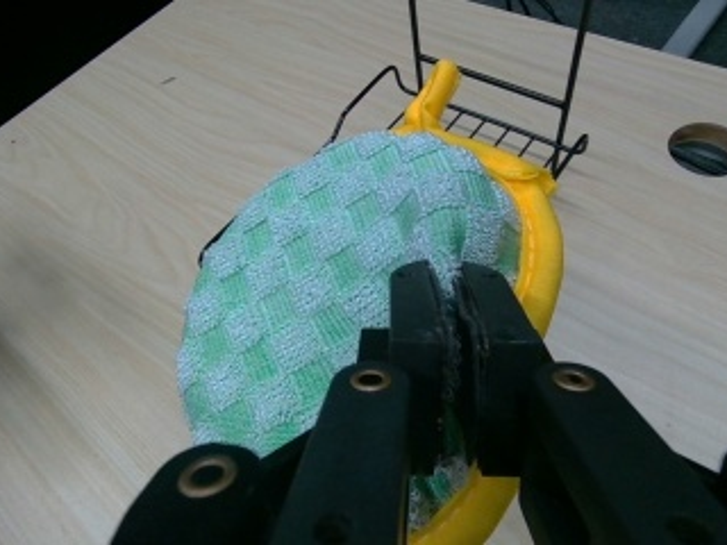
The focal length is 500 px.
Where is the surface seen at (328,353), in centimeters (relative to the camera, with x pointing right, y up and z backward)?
(-0.8, -1.9, -11.9)

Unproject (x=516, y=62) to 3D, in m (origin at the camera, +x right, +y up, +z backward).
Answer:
(0.126, 0.172, -0.394)

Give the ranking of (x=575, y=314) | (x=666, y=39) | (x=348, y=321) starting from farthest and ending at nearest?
(x=666, y=39)
(x=575, y=314)
(x=348, y=321)

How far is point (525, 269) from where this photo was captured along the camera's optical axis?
135 millimetres

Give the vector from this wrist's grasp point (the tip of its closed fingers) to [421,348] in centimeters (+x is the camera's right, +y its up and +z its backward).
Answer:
(-0.8, -0.5, 3.5)

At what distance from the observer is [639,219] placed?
0.297 metres

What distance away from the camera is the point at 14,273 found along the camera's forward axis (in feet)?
1.270

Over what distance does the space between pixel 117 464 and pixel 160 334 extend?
0.261 feet

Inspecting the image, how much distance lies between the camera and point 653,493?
4.9cm

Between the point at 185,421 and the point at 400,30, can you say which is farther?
the point at 400,30

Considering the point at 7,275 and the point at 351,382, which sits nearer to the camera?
the point at 351,382

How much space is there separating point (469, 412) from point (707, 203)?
295 millimetres

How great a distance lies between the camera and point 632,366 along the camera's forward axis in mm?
253

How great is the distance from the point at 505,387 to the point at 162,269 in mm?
327

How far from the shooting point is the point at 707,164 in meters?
0.322

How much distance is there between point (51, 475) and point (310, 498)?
312mm

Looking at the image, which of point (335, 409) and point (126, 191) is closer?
point (335, 409)

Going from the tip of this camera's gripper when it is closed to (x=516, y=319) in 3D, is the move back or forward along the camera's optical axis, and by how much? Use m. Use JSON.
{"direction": "back", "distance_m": 0.031}

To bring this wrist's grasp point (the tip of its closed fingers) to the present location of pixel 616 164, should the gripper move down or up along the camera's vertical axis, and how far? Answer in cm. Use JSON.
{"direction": "up", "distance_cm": 7.9}

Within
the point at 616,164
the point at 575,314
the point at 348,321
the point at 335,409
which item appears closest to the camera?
the point at 335,409

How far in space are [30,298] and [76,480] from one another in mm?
148

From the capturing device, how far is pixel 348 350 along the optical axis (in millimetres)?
116

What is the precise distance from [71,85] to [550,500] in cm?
58.6

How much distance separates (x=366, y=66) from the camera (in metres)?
0.429

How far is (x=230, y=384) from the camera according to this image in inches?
5.25

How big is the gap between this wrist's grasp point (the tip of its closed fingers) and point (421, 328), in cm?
3.2

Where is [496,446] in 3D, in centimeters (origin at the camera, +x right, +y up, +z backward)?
(2.1, -2.8, -7.7)
